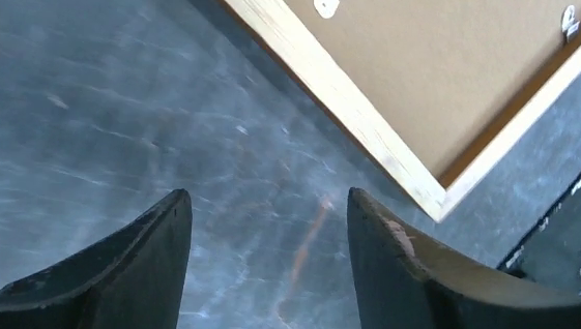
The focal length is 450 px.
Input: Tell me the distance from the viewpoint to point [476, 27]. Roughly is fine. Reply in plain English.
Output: Point [476, 27] appears at a camera distance of 21 centimetres.
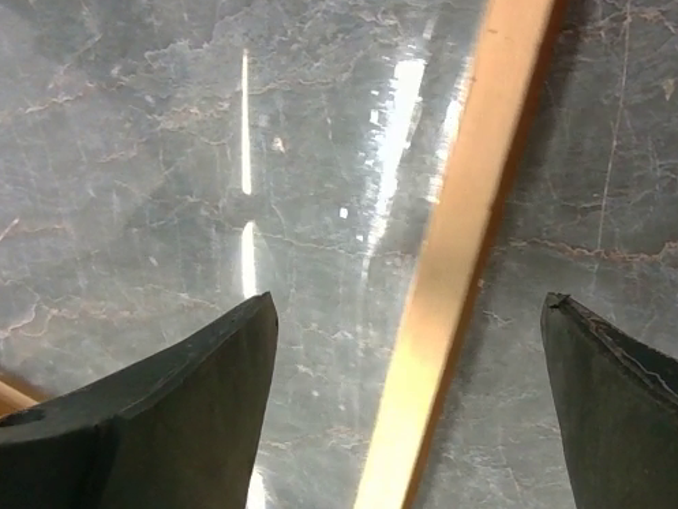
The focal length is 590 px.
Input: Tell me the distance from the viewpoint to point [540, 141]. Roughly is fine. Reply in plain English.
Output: Point [540, 141] appears at a camera distance of 16 centimetres.
